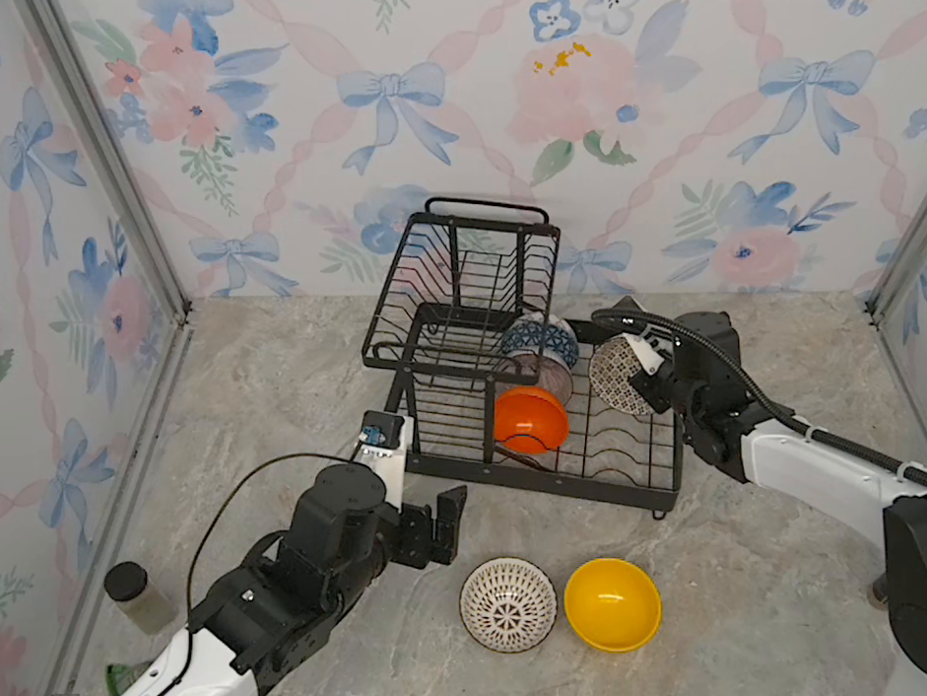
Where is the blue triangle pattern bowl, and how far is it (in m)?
(544, 332), 1.112 m
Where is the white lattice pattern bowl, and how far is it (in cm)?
(507, 599), 89.6 cm
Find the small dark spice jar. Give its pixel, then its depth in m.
(125, 581), 0.823 m
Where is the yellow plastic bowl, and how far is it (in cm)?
(613, 605), 86.9 cm
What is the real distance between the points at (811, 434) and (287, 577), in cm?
45.2
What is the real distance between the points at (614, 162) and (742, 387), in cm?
51.3
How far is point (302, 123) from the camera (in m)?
1.021
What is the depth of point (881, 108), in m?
1.004
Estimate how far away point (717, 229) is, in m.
1.163
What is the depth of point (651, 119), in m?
1.021
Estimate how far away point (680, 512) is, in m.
0.992
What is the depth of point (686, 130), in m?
1.033
